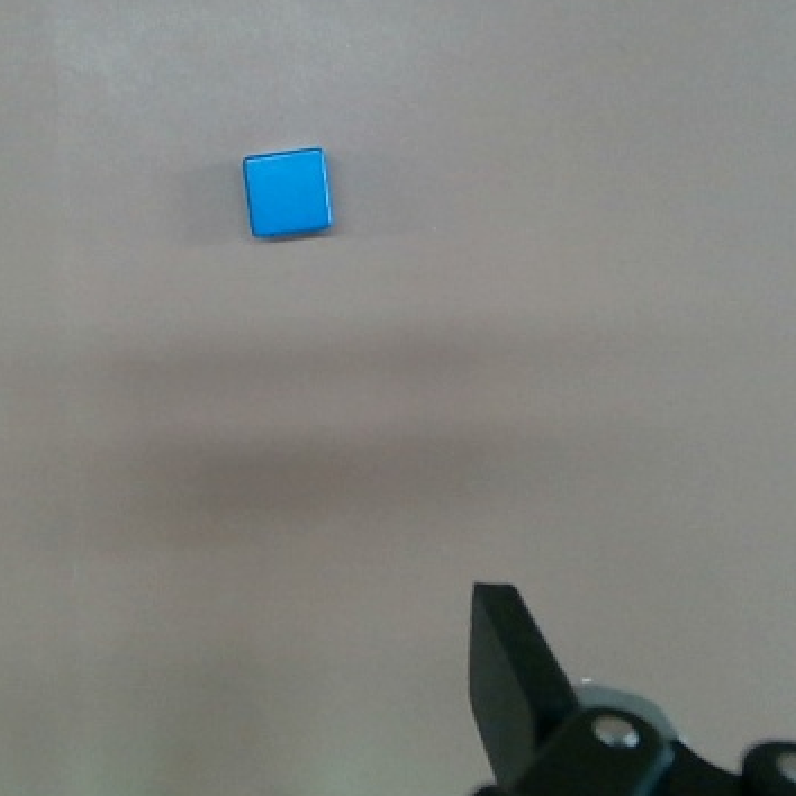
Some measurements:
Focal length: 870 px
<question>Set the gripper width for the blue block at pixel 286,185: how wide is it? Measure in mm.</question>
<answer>48 millimeters</answer>
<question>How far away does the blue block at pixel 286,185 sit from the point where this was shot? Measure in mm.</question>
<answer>532 millimeters</answer>
